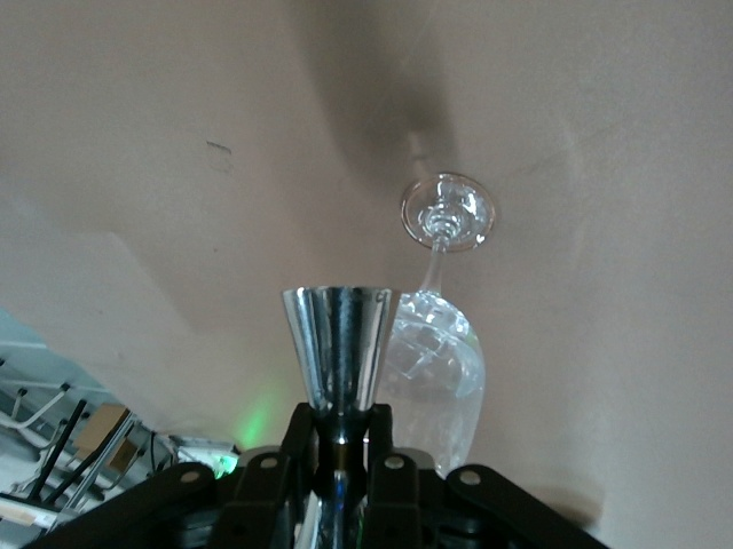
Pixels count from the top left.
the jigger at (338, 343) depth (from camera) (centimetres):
13
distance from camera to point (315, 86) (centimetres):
28
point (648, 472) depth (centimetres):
51
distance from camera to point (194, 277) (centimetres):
47
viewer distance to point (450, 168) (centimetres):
30
